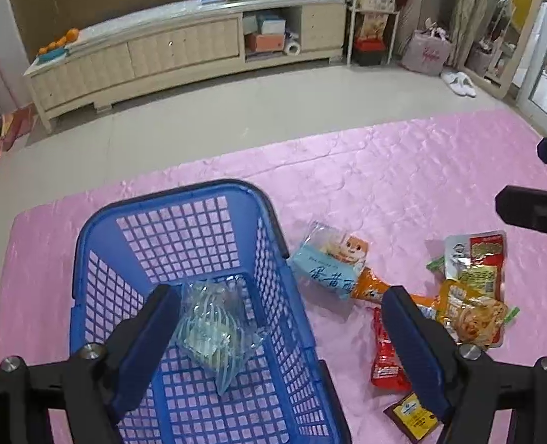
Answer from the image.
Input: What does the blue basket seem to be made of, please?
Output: Plastic
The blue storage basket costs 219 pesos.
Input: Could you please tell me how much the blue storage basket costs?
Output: The blue storage basket costs 219 pesos.
Input: Can you estimate how far the spot at (445, 160) is from the pink mat seen at (400, 177)? I need it in centimetres.
Output: 10.2
Input: The spot at (18, 145) to the spot at (472, 49), how far? I need it in centimetres.
Output: 284.6
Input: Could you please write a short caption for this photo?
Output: A blue basket sits on a pink tabletop beside several small packaged items, seen from between dark gripper parts.
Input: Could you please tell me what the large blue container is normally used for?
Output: Holding or carrying items
Input: Give the 3D distance separating the spot at (258, 301) and the spot at (207, 36). I need it in centimetres.
Output: 129.8
Input: I want to know how far the spot at (18, 145) is from the camera. I need it in centimetres.
Output: 124.9
